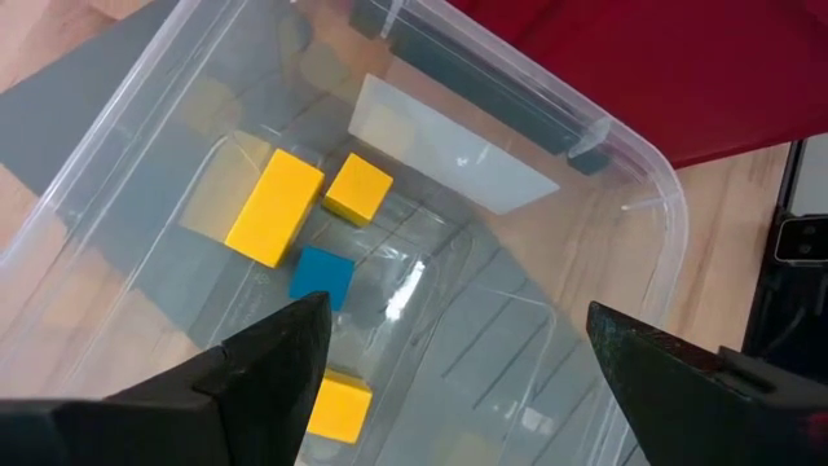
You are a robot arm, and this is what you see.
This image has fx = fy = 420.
If this image were a map with north pointing up, which of the yellow cube seen at column 356, row 190 or the blue cube seen at column 318, row 275 would lie further north?
1: the blue cube
2: the yellow cube
2
To come at the yellow cube seen at column 356, row 190 from its side facing away from the gripper, should you approach it from its right or left, in the camera's view?
1: left
2: right
1
Which side of the yellow bar seen at column 276, row 206 is its near side to the gripper, left or right, as the camera sees it?
1: right
2: left
1
